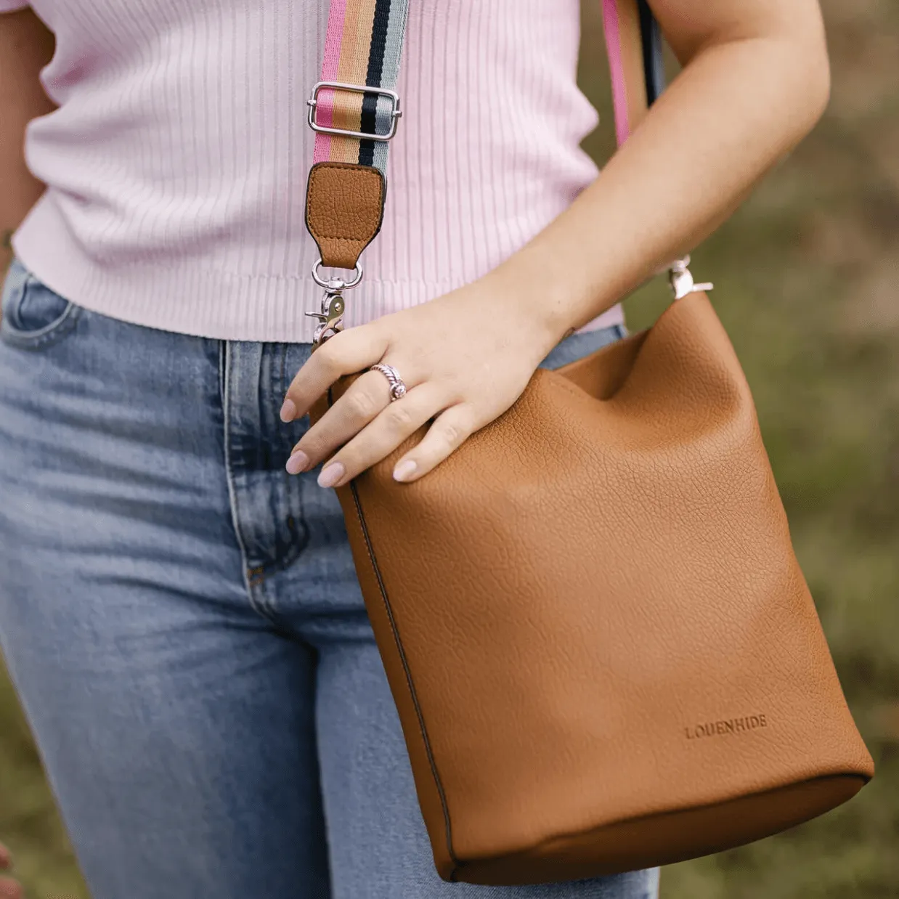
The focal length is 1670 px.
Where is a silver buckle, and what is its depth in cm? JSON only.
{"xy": [354, 90], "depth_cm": 87.6}
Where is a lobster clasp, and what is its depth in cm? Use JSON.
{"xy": [329, 316], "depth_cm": 89.4}
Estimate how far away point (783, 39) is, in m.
0.952
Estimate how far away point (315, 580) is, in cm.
97.3
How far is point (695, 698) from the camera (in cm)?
86.2
